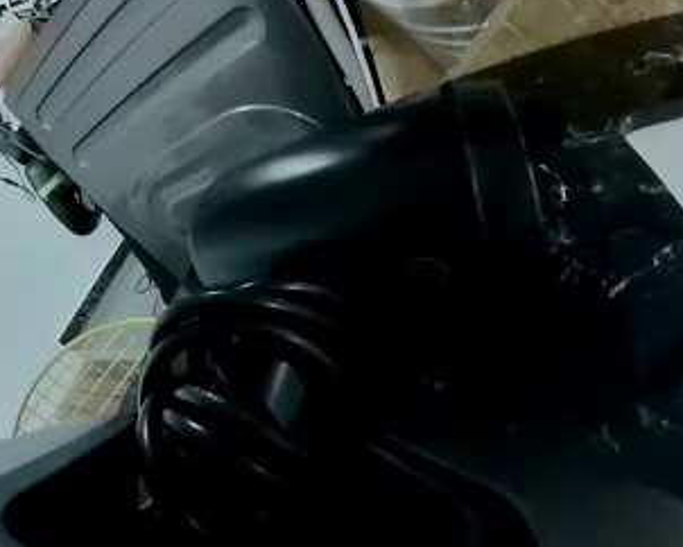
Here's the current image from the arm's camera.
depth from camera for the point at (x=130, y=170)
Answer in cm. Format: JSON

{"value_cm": 46.5}

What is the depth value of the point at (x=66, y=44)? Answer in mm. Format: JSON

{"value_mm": 291}

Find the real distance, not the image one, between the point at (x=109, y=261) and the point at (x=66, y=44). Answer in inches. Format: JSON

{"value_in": 66.7}

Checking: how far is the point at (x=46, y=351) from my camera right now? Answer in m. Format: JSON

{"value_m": 1.233}

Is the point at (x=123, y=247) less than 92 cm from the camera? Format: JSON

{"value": false}

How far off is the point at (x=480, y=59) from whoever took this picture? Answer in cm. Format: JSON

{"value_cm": 23.8}

